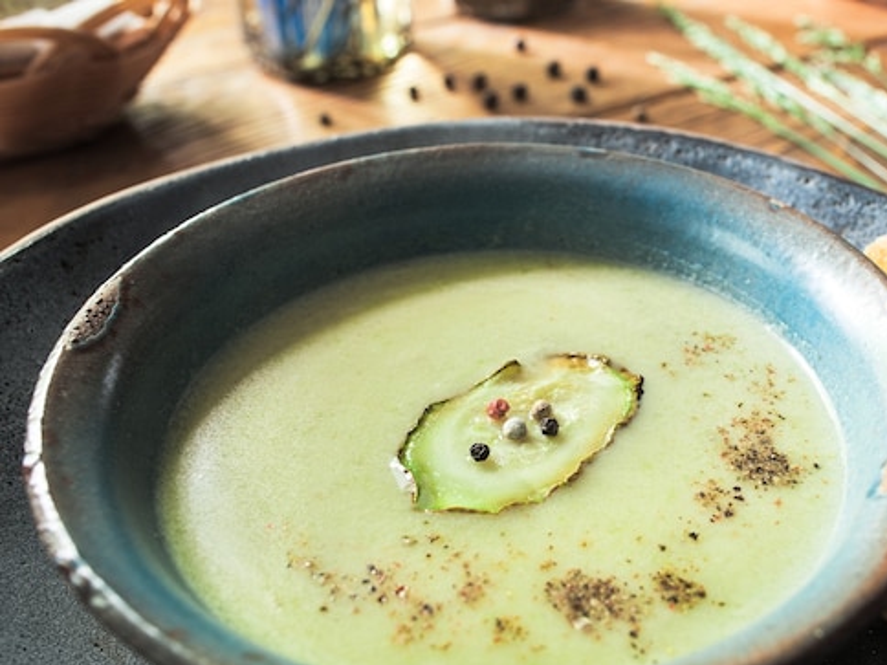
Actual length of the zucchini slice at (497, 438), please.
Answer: 0.060 m
